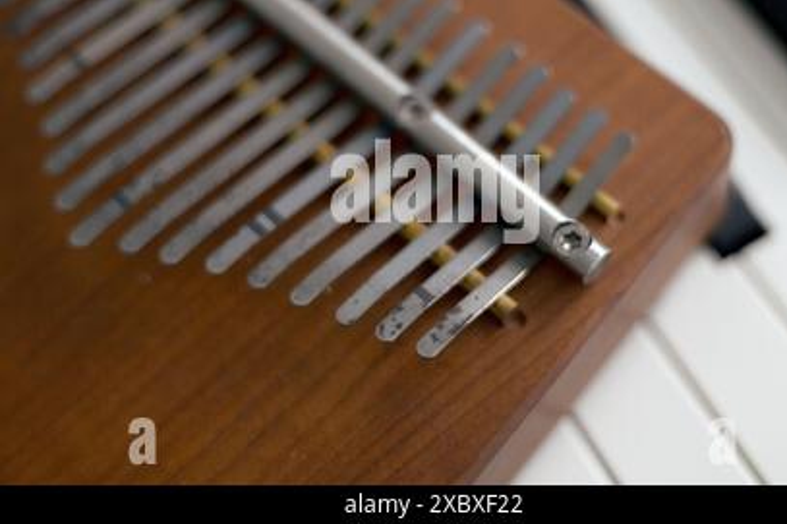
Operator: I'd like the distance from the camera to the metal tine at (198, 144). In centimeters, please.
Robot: 23.3 centimetres
